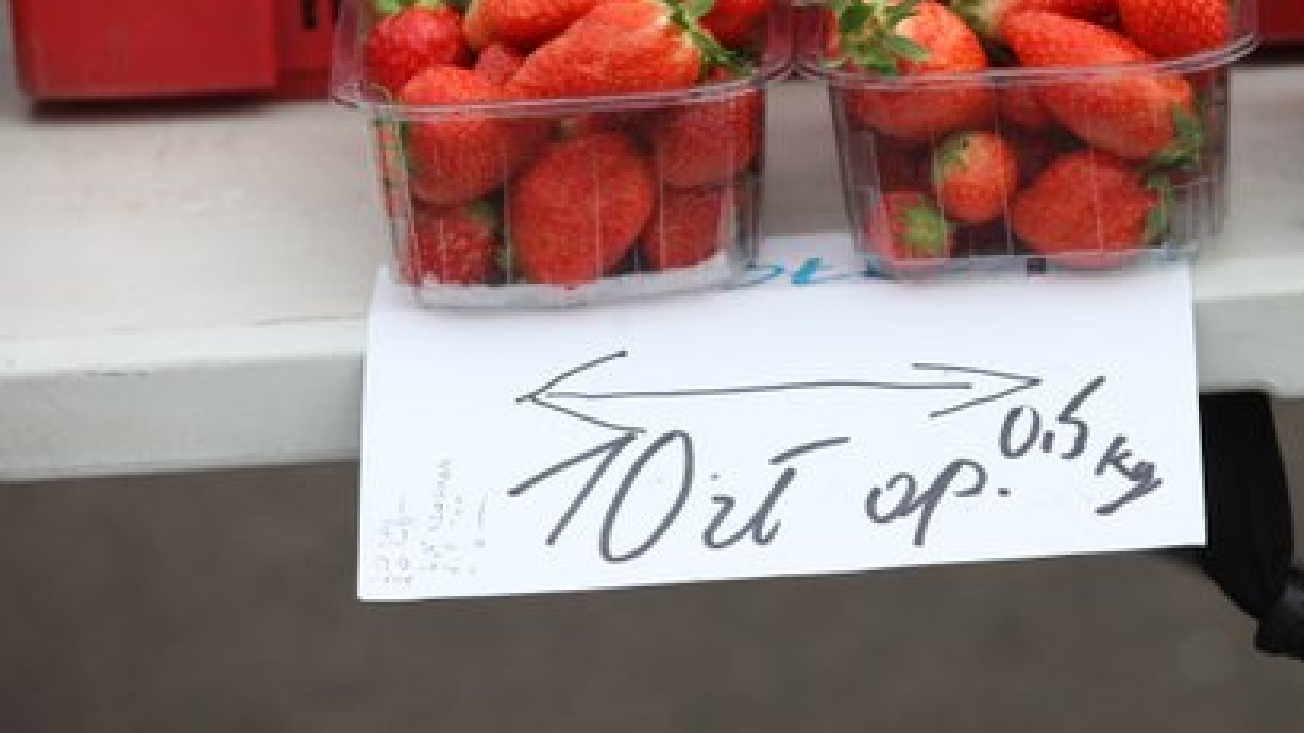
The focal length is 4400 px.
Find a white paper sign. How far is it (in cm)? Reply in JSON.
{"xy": [779, 428], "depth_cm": 153.7}
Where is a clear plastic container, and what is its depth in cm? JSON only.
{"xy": [1044, 151], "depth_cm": 155.3}
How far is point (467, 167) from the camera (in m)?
1.541
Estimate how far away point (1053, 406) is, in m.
1.543
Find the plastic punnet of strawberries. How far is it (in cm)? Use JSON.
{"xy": [569, 90], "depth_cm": 153.5}
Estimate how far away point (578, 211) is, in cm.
155.1
